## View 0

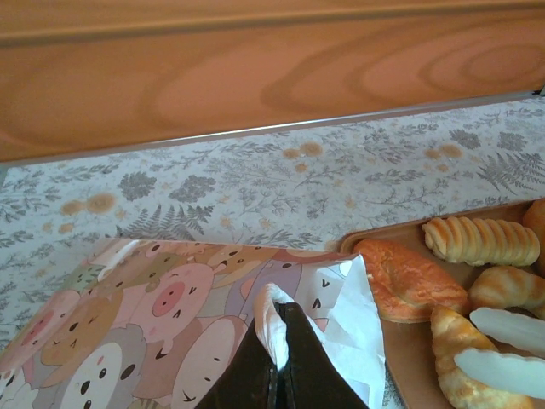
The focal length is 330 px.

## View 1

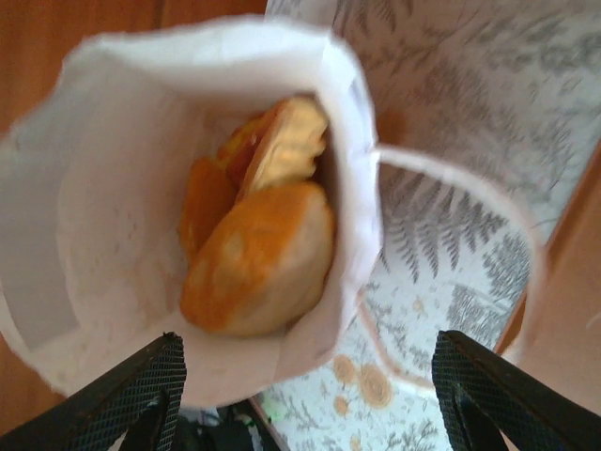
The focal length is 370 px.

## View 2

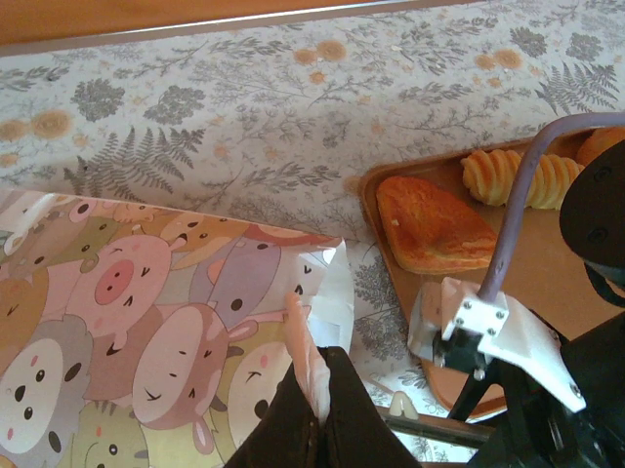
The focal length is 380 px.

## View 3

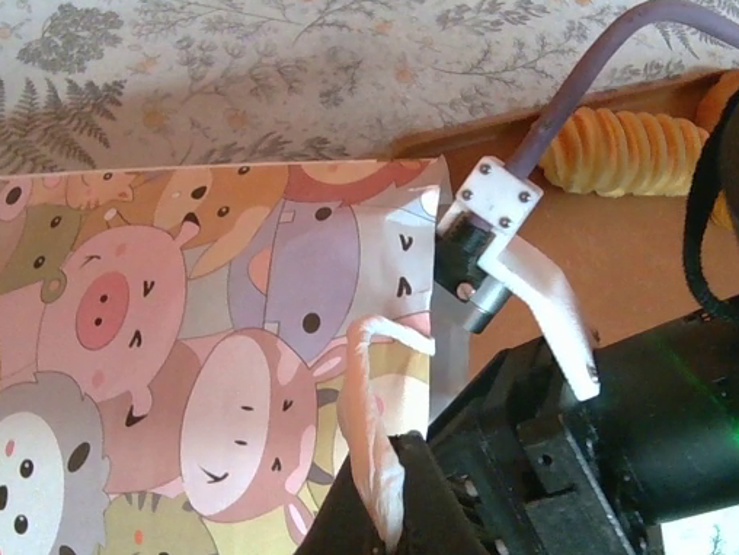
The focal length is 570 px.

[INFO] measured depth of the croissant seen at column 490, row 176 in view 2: 0.413 metres
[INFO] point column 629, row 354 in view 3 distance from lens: 0.174 metres
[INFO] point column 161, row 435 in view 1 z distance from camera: 0.082 metres
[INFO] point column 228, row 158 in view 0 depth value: 0.575 metres
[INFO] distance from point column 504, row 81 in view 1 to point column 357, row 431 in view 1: 0.330 metres
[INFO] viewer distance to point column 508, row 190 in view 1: 0.253 metres
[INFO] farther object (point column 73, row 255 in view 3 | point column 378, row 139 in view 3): point column 378, row 139 in view 3
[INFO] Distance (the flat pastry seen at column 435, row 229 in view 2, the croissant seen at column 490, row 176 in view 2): 0.098 metres
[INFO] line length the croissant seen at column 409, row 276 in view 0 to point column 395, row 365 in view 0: 0.098 metres
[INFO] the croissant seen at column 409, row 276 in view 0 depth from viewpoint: 0.384 metres
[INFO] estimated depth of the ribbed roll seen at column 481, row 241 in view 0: 0.425 metres
